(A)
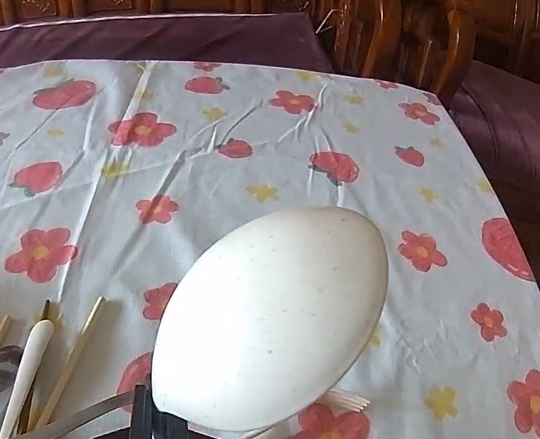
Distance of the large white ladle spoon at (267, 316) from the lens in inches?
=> about 3.7 inches
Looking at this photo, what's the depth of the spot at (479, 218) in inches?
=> about 15.7 inches
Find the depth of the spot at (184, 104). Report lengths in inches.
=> about 18.5 inches
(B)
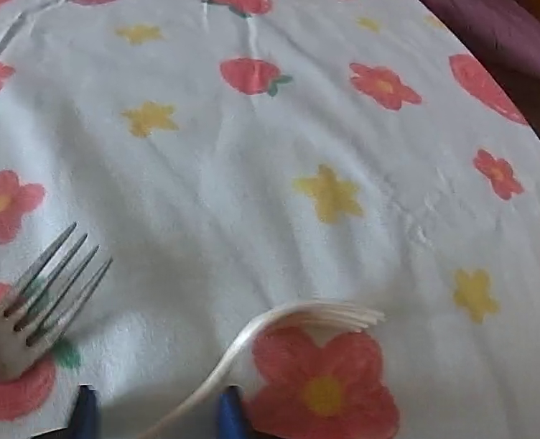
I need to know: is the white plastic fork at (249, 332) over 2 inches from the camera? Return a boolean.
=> true
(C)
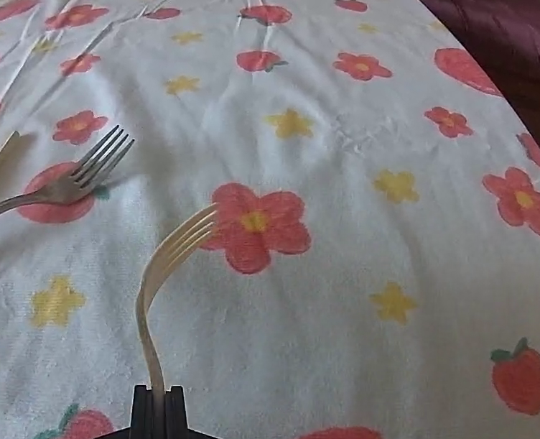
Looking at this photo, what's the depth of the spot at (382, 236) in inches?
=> about 8.3 inches
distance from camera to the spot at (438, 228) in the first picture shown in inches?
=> about 14.9 inches
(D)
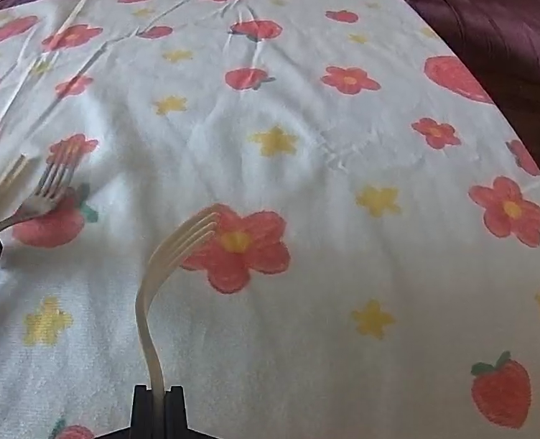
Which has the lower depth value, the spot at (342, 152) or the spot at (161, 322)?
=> the spot at (161, 322)
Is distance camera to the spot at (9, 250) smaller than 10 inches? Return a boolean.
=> true
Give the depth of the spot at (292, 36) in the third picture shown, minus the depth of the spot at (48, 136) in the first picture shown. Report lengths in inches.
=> -2.2 inches
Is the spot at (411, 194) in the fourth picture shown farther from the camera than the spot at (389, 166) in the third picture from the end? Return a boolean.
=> true
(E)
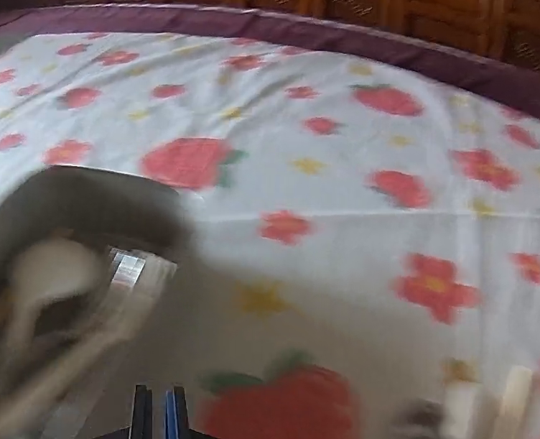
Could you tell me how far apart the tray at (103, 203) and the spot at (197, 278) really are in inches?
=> about 2.9 inches
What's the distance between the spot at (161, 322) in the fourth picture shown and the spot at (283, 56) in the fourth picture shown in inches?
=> about 9.9 inches
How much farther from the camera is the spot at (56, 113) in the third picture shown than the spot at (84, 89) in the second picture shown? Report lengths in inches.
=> 3.0 inches
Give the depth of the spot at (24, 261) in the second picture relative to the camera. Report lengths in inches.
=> about 5.2 inches
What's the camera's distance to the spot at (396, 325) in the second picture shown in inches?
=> about 5.9 inches
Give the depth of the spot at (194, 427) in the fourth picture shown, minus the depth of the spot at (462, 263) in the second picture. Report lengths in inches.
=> -1.0 inches
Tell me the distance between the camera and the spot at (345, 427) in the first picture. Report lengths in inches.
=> about 9.3 inches
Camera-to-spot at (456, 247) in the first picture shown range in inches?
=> about 14.3 inches
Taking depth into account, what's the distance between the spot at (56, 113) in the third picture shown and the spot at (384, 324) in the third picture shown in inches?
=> about 9.5 inches
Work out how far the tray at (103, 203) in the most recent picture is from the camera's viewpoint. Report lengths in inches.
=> about 10.2 inches
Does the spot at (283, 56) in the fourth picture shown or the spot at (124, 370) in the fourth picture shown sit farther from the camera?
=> the spot at (283, 56) in the fourth picture shown
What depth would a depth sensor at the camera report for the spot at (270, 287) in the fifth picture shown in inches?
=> about 10.2 inches
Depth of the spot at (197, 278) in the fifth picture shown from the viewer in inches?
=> about 10.1 inches
